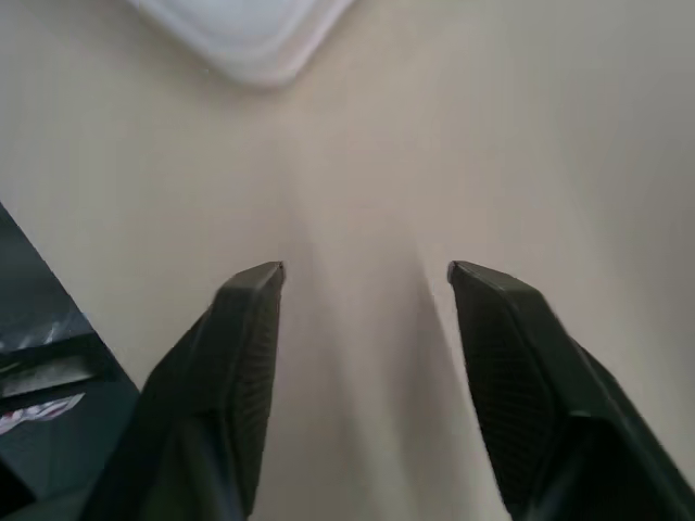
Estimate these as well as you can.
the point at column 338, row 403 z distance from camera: 4 inches
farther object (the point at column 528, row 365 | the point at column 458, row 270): the point at column 458, row 270
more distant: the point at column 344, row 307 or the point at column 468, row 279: the point at column 344, row 307
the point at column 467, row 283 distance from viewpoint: 4 inches
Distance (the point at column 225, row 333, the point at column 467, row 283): 2 inches
